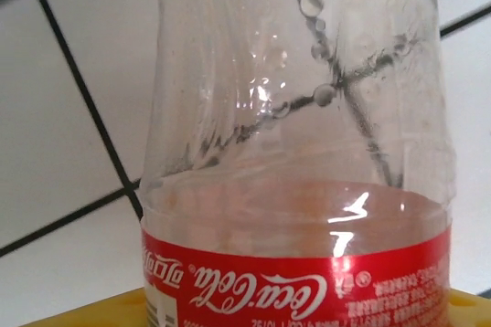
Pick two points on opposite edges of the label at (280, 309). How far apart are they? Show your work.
Actual size ≈ 5.3 cm
Endpoints: (149, 310), (446, 308)
Apparent size = sqrt((446 - 149)^2 + (310 - 308)^2) = 297 px
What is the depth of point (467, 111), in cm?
13.9
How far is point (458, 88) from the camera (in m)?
0.139
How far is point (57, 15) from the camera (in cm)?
15.4
